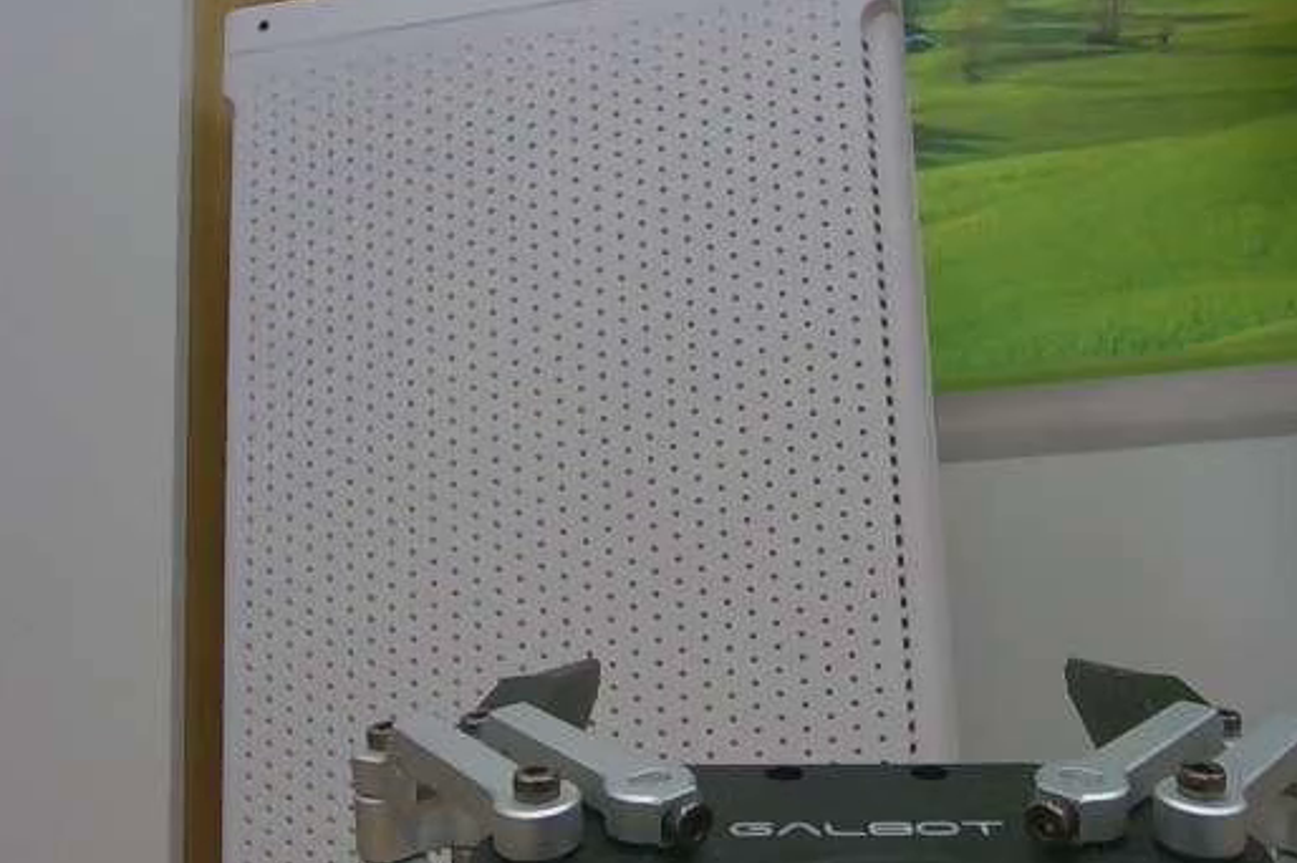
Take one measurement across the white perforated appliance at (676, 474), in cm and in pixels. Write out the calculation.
Physical size ~ 54.3 cm
Edge pixels: (231, 498), (934, 461)
Size in the image = sqrt((934 - 231)**2 + (498 - 461)**2) = 704 px
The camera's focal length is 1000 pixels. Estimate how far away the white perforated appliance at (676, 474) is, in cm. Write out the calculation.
Distance = focal length * physical size / size in the image = 1000 * 54.3 / 704 = 77.1 cm
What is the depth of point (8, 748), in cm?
79.8
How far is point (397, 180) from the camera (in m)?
0.771
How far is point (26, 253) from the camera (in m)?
0.839
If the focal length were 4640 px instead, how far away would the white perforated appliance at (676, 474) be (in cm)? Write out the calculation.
Distance = focal length * physical size / size in the image = 4640 * 54.3 / 704 = 357.9 cm
